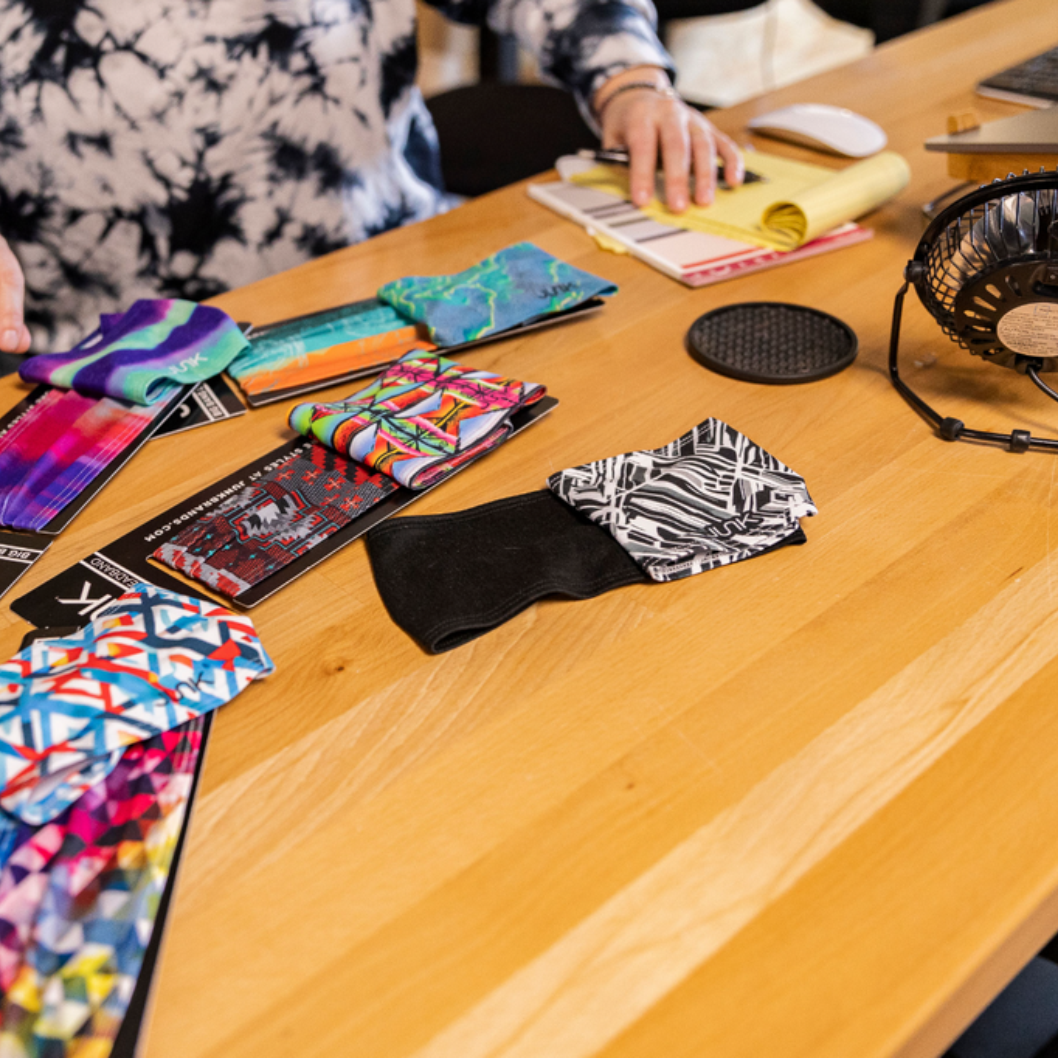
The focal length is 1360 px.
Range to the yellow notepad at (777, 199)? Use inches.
The yellow notepad at (777, 199) sits about 34.1 in away.
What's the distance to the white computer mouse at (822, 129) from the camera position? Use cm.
96.3 cm from the camera.
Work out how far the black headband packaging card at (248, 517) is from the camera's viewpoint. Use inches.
I'd say 25.5 in.
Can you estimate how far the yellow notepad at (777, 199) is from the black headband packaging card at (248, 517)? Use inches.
About 17.0 in, straight-line.
